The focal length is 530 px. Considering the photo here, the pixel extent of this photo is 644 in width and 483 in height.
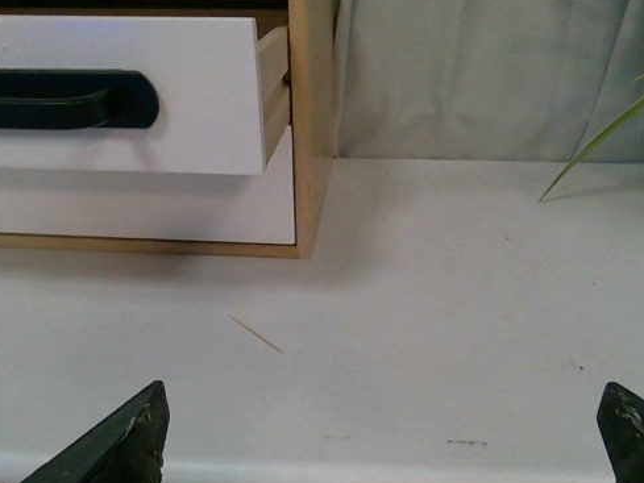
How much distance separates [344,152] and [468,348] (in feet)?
1.28

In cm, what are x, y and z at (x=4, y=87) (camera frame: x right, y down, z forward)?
(-15.9, -7.7, 26.9)

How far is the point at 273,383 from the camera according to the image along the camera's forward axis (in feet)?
1.02

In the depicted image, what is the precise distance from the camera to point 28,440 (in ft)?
0.90

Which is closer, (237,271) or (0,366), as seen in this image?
(0,366)

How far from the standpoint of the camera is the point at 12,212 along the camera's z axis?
445 millimetres

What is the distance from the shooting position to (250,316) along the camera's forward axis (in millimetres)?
371

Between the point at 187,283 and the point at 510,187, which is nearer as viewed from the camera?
the point at 187,283

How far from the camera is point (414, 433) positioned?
0.28 metres

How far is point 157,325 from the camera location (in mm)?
364

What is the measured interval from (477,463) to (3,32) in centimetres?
32.1

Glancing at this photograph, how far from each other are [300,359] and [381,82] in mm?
401

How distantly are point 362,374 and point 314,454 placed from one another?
0.222ft

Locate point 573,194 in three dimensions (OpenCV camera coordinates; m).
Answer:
(0.274, -0.051, 0.568)

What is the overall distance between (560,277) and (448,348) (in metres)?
0.14

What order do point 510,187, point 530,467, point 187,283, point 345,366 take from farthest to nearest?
point 510,187 → point 187,283 → point 345,366 → point 530,467

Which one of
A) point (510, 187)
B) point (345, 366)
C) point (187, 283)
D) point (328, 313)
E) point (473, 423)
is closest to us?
point (473, 423)

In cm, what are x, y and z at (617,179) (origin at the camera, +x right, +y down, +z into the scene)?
(34.2, -7.2, 60.5)

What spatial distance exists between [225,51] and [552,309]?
283mm

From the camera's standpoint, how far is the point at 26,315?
37.8 centimetres

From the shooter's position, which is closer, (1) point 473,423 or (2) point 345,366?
(1) point 473,423

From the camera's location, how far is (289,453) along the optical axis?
0.26 m

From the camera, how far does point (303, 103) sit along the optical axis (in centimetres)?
37.4
